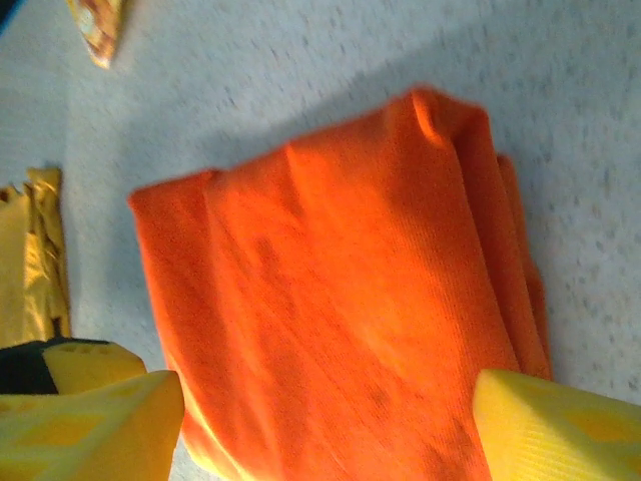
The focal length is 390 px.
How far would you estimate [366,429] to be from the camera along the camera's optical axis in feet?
0.51

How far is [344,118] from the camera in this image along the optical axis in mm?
215

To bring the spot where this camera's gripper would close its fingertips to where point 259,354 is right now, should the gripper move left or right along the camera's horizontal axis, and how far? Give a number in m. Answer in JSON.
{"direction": "left", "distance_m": 0.032}

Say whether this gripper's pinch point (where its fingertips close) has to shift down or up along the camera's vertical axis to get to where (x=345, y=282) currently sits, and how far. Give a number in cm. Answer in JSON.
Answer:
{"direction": "up", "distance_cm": 2.0}

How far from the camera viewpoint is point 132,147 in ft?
1.17

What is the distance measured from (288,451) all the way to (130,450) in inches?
5.07

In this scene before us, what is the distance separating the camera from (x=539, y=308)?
0.15 metres

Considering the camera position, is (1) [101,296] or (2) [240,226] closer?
(2) [240,226]

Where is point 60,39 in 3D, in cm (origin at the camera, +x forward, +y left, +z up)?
(44.7, 30.1, 23.6)

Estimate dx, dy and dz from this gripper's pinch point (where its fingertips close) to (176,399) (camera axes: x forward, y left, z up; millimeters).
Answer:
(-2, 35, -1)

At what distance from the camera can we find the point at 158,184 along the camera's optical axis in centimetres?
23.6

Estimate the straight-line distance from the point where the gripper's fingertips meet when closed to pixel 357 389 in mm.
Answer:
70

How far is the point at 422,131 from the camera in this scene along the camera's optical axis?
0.11m

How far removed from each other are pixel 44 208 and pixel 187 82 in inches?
10.99

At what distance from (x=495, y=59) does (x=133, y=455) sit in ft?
0.61

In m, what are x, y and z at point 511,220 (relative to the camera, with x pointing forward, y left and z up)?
(0.126, -0.061, 0.008)

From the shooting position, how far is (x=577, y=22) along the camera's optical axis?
0.486ft

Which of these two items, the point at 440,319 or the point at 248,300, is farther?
the point at 248,300

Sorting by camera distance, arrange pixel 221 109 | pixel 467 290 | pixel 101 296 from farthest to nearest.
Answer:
1. pixel 101 296
2. pixel 221 109
3. pixel 467 290

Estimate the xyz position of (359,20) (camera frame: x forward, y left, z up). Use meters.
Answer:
(0.206, -0.020, 0.119)

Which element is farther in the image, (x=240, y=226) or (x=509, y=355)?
(x=240, y=226)

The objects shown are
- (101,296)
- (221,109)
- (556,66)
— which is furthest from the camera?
(101,296)

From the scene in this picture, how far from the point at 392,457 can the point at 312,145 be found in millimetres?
124

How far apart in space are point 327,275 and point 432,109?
7.7cm

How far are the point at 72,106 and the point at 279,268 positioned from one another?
0.40m

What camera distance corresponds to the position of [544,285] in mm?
158

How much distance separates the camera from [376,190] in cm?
12.4
